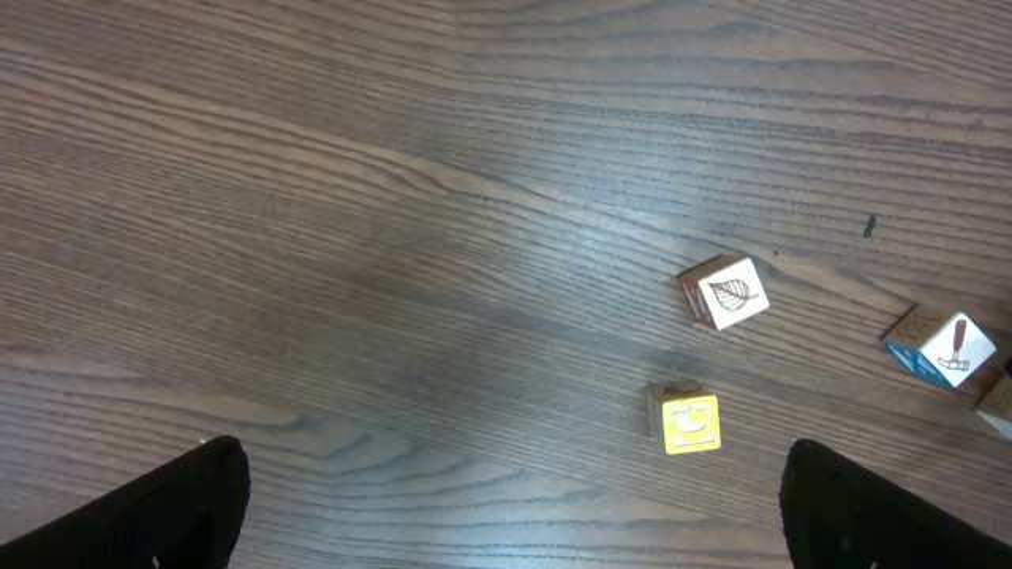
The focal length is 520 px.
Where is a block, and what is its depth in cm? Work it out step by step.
Location: (721, 285)
Endpoints: (692, 305), (758, 276)
Apparent span = √((758 − 692)² + (305 − 276)²) = 72 px
Actual span ≈ 3.7 cm
Distance = focal length × actual span / apparent span = 520 × 3.7 / 72 = 26.7 cm
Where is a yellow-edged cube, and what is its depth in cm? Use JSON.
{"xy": [683, 411], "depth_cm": 26.9}
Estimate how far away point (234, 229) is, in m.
0.290
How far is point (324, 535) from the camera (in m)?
0.306
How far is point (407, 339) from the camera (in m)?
0.297
